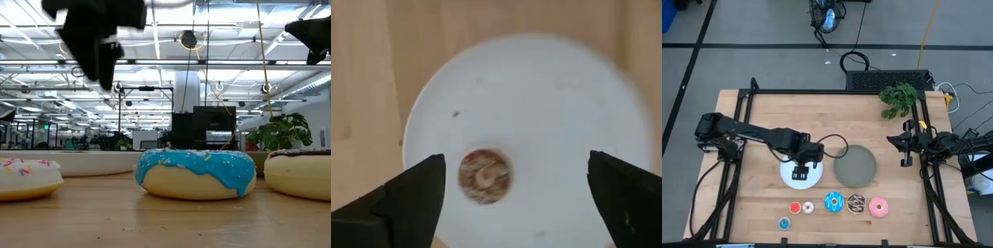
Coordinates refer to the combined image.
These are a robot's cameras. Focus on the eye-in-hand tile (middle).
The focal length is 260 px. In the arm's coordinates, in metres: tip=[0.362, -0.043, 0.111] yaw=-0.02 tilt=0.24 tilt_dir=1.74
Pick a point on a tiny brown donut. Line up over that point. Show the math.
Tiny brown donut: at (484, 176)
Going straight down, the gripper lands at: (509, 121)
Error right in the image ≈ -0.021 m
Error up in the image ≈ -0.048 m
Image right, in the arm's axes = (cos(yaw), sin(yaw)) = (cos(-0.02), sin(-0.02)) = (1.000, -0.020)
Image up, in the arm's axes = (-sin(yaw), cos(yaw)) = (0.020, 1.000)
Move = error right × image right + error up × image up = -0.021 × (1.000, -0.020) + (-0.048) × (0.020, 1.000) = (-0.022, -0.048) m
Target = tip + move = (0.362, -0.043) + (-0.022, -0.048) = (0.340, -0.091) m
Length of the move = √((-0.022)² + (-0.048)²) = 0.053 m
Already lined up (within 0.02 m)? 0.053 ≥ 0.02, so no
